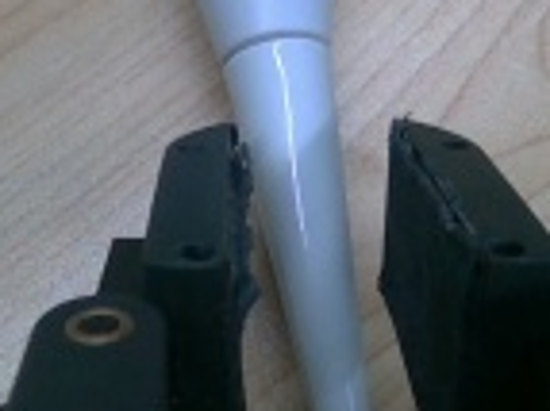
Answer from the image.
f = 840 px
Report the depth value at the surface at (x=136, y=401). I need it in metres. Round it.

The distance between the lens and the surface at (x=136, y=401) is 0.06 m.

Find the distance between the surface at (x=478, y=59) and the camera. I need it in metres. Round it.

Along the camera's viewing axis, the surface at (x=478, y=59) is 0.14 m out.

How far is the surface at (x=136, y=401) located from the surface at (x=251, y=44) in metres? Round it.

The 3D distance between the surface at (x=136, y=401) and the surface at (x=251, y=44) comes to 0.06 m.

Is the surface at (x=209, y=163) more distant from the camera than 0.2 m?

nope

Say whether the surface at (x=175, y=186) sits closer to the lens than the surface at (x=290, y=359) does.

yep

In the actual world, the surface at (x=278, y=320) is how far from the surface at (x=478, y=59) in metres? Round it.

The real-world distance between the surface at (x=278, y=320) and the surface at (x=478, y=59) is approximately 0.06 m.

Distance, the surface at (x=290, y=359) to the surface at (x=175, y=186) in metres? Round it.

The Euclidean distance from the surface at (x=290, y=359) to the surface at (x=175, y=186) measures 0.04 m.

